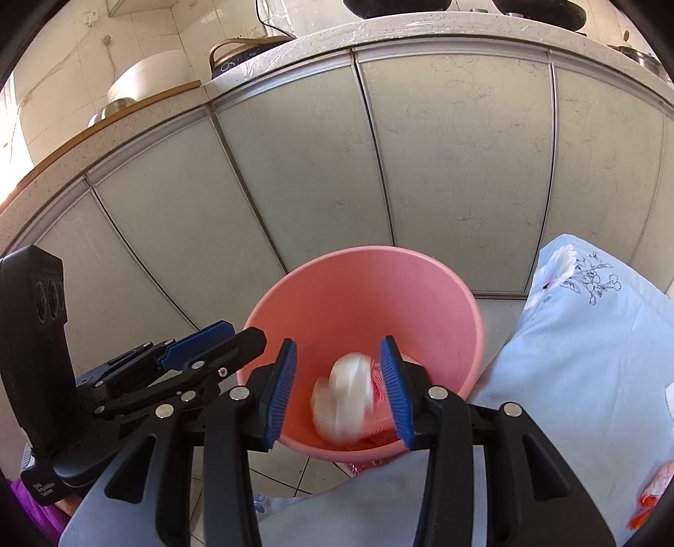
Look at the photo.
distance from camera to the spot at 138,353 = 134 millimeters.
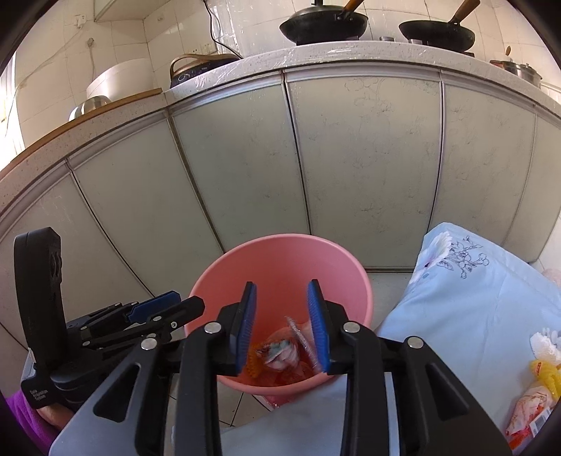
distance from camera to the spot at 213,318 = 271 millimeters.
